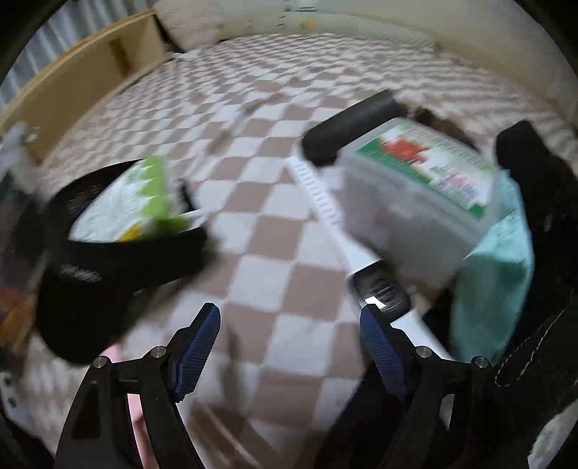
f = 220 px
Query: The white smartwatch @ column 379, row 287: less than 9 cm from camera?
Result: no
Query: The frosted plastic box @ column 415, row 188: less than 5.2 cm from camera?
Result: no
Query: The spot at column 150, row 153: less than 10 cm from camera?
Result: no
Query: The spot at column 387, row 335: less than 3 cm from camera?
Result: no
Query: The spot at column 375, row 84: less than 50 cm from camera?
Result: yes
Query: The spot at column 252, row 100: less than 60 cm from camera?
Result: yes
